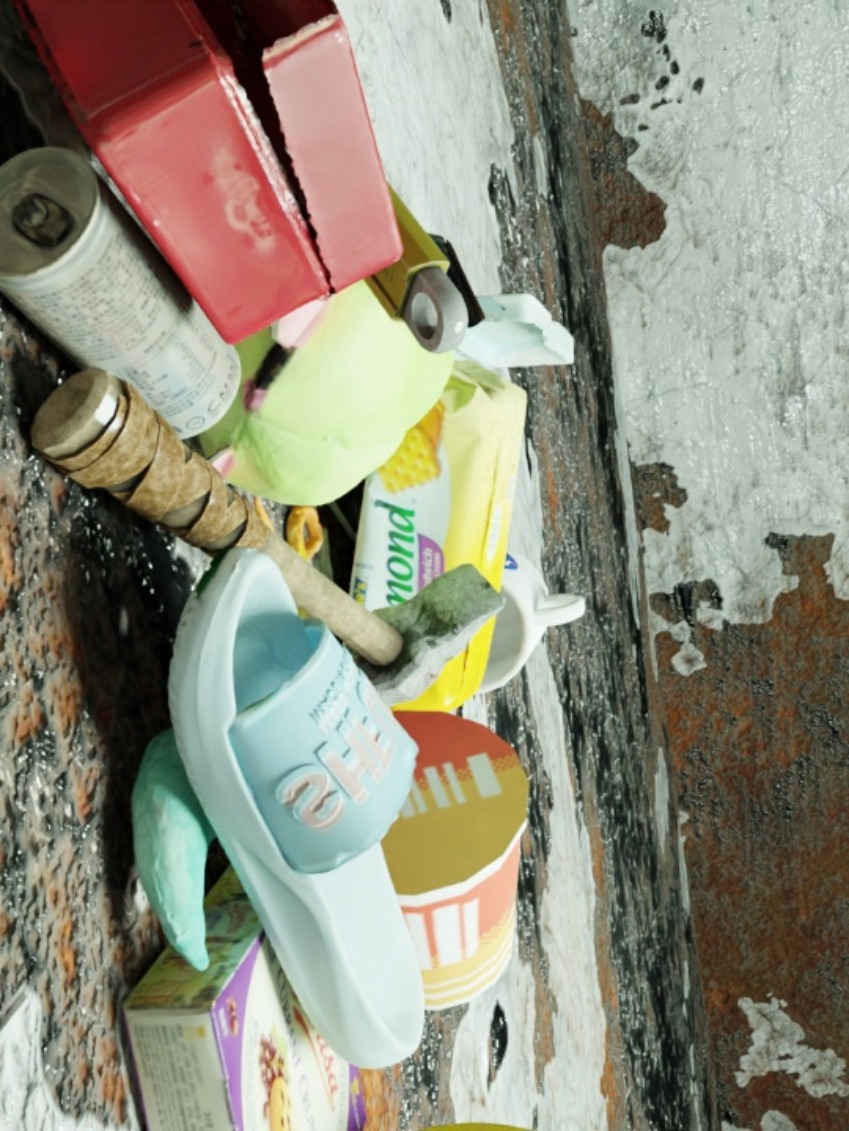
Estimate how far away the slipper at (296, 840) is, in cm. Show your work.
Edges: (201, 583), (421, 1028)
Physical size across the line of sight ≈ 20.6 cm
Size in pixels = sqrt((421 - 201)^2 + (1028 - 583)^2) = 496 px
Focal length ≈ 1440 px
Distance = focal length * physical size / size in pixels = 1440 * 20.6 / 496 = 59.8 cm
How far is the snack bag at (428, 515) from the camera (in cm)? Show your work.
Edges: (463, 362), (407, 708)
Physical size across the line of sight ≈ 21.4 cm
Size in pixels = sqrt((463 - 407)^2 + (708 - 362)^2) = 351 px
Distance = focal length * physical size / size in pixels = 1440 * 21.4 / 351 = 87.8 cm
